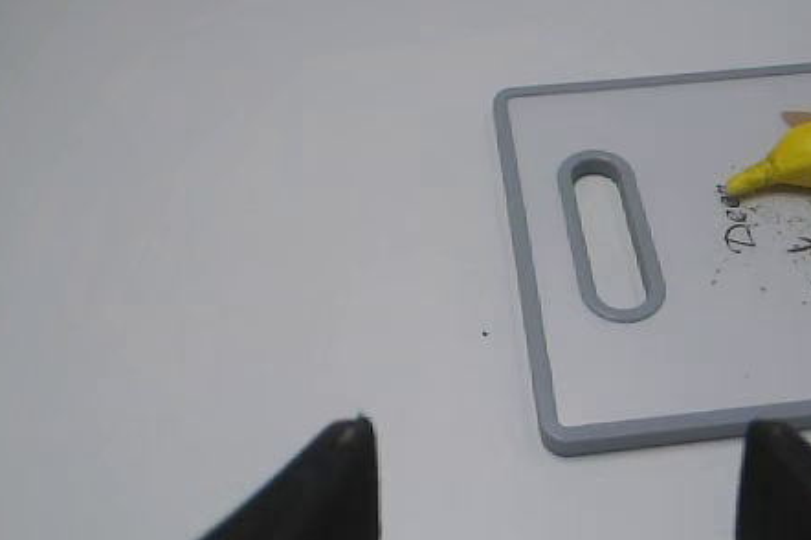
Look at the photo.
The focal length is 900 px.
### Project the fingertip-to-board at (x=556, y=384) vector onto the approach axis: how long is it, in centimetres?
roughly 24.1 centimeters

